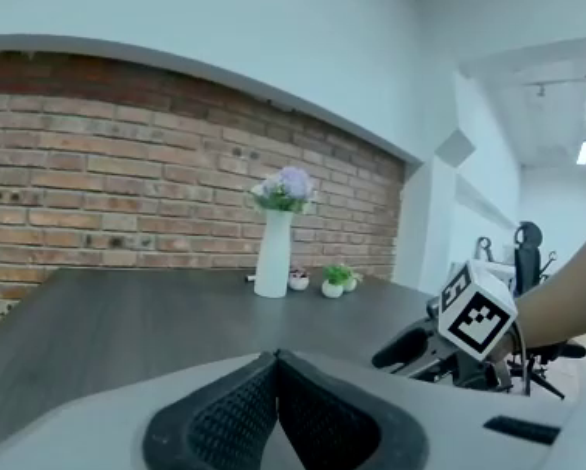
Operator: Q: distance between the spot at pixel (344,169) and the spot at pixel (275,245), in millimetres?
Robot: It comes to 693 millimetres.
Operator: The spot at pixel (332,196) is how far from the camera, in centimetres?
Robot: 110.0 centimetres from the camera.
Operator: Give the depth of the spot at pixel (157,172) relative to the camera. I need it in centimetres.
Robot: 66.2 centimetres.
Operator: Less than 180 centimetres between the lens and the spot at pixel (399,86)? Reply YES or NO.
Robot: YES
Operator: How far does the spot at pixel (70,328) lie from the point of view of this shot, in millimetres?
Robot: That's 277 millimetres.
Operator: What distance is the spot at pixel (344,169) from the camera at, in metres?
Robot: Roughly 1.130 metres from the viewpoint.
